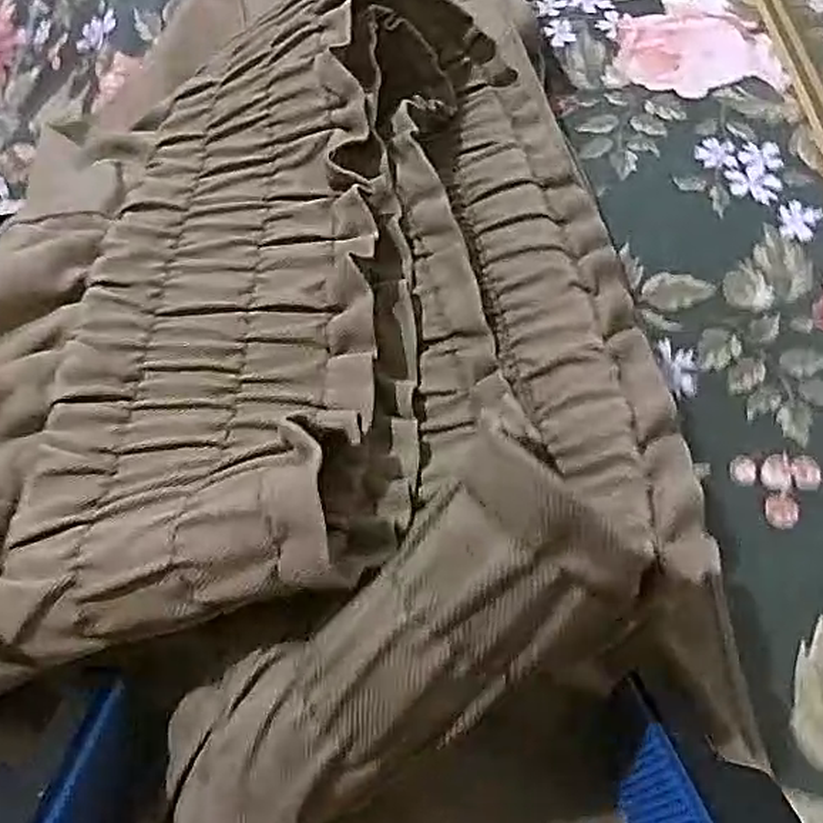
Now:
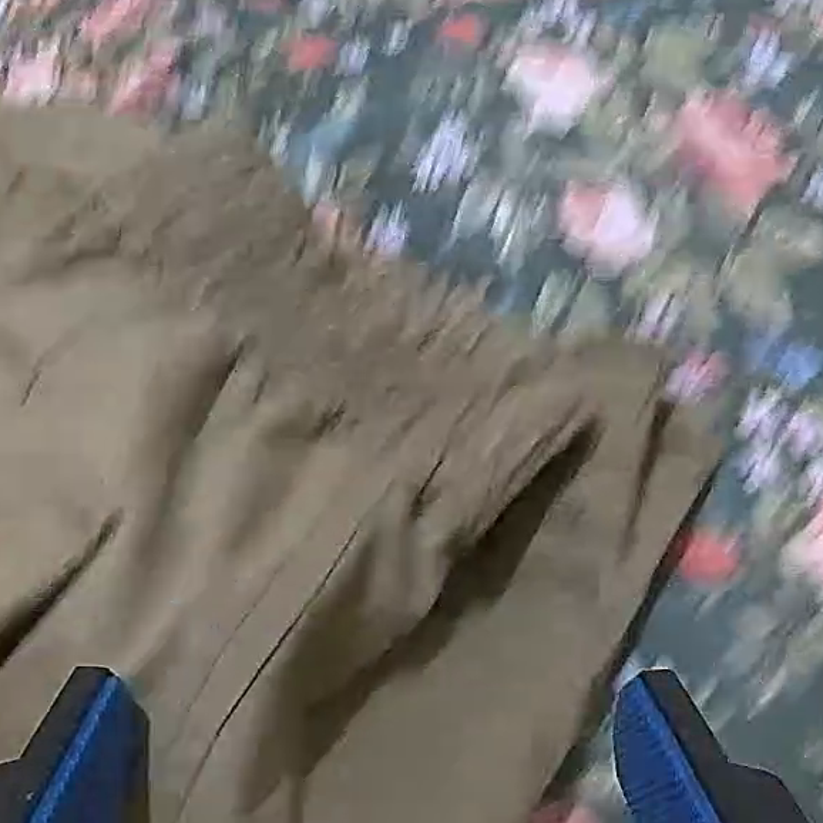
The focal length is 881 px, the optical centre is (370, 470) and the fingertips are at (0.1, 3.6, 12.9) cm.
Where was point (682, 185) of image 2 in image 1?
out of view
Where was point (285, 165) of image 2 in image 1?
[114, 31]
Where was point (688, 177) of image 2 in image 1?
out of view
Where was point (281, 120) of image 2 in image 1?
[104, 7]
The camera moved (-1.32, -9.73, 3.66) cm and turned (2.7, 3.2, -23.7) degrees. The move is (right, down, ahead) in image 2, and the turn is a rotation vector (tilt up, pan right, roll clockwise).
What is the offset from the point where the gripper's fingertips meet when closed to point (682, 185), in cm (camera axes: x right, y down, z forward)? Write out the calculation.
Same point in image 1: out of view, so can't triangulate
Estimated depth: about 28.6 cm
Right of the camera: about 11.1 cm
Down from the camera: about -10.1 cm
Offset = (right, down, depth) - fingertips = (11.1, -10.1, 28.6) - (0.1, 3.6, 12.9) = (11.0, -13.7, 15.7) cm
Between the fingers? no
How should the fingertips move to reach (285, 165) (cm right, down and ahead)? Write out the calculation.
Same point in image 1: (114, 31)
Lens distortion: too large to triangulate
Estimated depth: about 30.7 cm
Right of the camera: about -3.1 cm
Down from the camera: about -11.1 cm
Offset = (right, down, depth) - fingertips = (-3.1, -11.1, 30.7) - (0.1, 3.6, 12.9) = (-3.2, -14.7, 17.8) cm
Between the fingers? no
